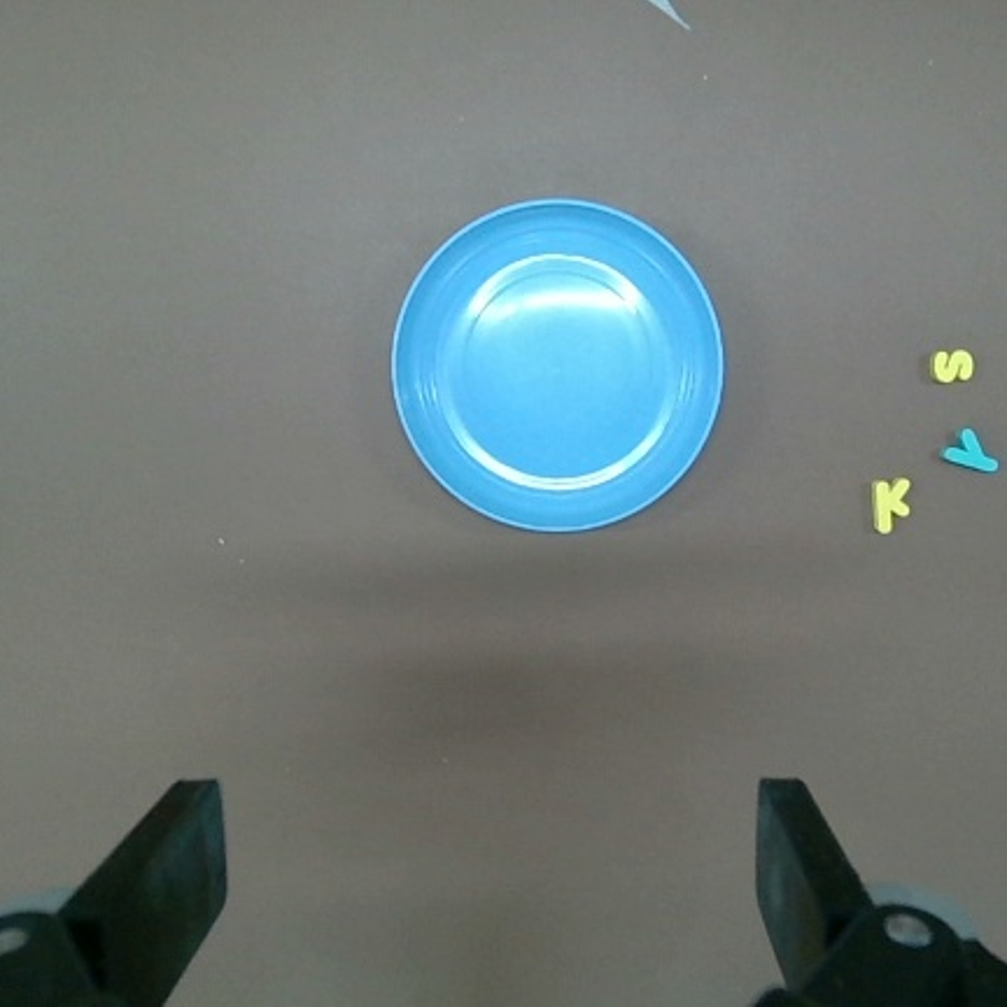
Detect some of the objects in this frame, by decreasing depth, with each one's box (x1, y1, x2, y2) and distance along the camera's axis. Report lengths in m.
- yellow letter: [872, 478, 911, 534]; 0.573 m
- yellow letter: [930, 350, 974, 385]; 0.564 m
- blue plate: [392, 198, 723, 531]; 0.557 m

